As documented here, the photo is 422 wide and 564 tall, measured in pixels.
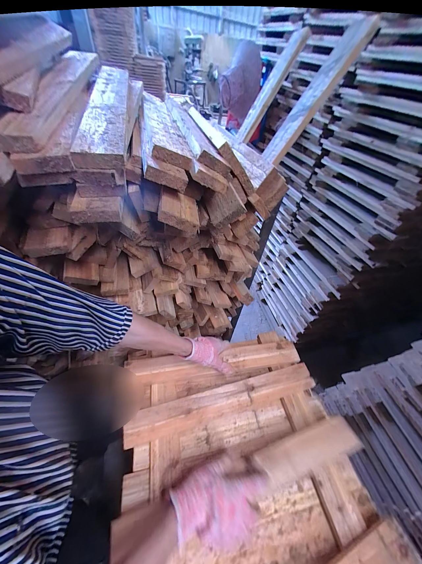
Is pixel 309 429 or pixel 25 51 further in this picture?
pixel 309 429

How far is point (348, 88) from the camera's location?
713 millimetres

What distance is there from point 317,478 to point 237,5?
6.982 feet

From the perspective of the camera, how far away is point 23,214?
353mm

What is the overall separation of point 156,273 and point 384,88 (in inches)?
35.21

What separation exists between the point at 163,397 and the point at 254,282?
130.7 centimetres

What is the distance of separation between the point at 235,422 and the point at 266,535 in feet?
0.618

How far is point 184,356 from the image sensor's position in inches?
19.01

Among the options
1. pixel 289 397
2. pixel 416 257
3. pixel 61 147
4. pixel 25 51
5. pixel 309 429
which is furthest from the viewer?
pixel 416 257

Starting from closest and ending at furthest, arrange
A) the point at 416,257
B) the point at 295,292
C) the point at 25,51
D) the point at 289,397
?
the point at 25,51
the point at 289,397
the point at 416,257
the point at 295,292

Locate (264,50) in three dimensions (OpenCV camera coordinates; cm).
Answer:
(20.8, -90.3, 80.9)

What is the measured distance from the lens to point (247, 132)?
61.0 centimetres

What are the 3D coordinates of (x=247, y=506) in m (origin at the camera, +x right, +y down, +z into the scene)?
(0.063, 0.389, 0.360)

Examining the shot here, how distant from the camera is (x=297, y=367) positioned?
0.594 metres

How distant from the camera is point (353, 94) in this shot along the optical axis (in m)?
0.707

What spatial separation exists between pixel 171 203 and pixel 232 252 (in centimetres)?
23.6

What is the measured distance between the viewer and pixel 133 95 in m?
0.443

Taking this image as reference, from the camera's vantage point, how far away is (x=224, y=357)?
588 mm

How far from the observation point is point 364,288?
106.0 centimetres

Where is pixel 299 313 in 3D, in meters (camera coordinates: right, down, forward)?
(0.570, 0.206, 1.340)

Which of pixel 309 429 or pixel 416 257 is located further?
pixel 416 257

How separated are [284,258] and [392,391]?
0.833m

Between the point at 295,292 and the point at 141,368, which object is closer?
the point at 141,368
